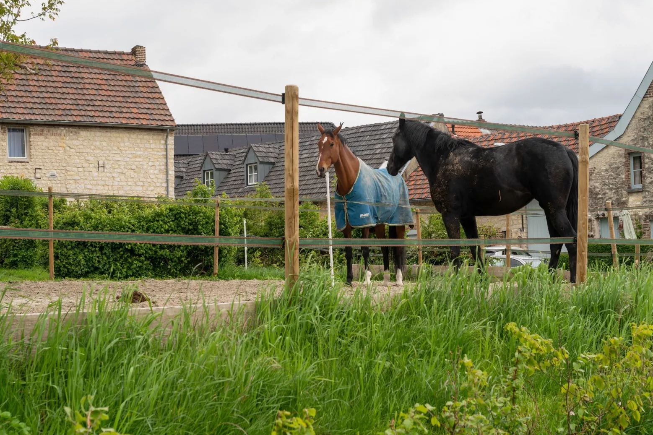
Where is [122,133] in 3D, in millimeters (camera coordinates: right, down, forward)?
(-7252, -2979, 23816)

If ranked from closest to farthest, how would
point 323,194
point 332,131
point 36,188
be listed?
1. point 332,131
2. point 36,188
3. point 323,194

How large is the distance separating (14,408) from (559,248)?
19.9ft

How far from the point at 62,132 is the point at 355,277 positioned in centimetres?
1585

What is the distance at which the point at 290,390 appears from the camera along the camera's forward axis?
360 cm

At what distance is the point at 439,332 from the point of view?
467 cm

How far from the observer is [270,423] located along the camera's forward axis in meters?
3.35

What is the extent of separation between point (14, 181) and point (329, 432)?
16.2 m

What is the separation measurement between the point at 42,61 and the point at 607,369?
22011mm

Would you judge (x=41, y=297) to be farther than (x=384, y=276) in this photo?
No

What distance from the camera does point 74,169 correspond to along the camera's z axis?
2329 centimetres

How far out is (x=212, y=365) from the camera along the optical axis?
11.4ft

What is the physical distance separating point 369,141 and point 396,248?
19845 mm

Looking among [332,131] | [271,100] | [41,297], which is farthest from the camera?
[332,131]

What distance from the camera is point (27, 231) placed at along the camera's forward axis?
3.82 meters

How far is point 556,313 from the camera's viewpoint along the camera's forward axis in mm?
5597

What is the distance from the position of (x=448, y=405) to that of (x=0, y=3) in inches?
379

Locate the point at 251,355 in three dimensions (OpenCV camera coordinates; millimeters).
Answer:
(-418, 772, 3757)

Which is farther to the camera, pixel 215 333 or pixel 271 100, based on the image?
pixel 271 100

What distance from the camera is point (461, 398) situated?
156 inches

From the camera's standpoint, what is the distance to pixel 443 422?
373cm

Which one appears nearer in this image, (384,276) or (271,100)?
(271,100)

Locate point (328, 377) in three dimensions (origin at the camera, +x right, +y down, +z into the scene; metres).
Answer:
(0.01, 0.93, 3.92)
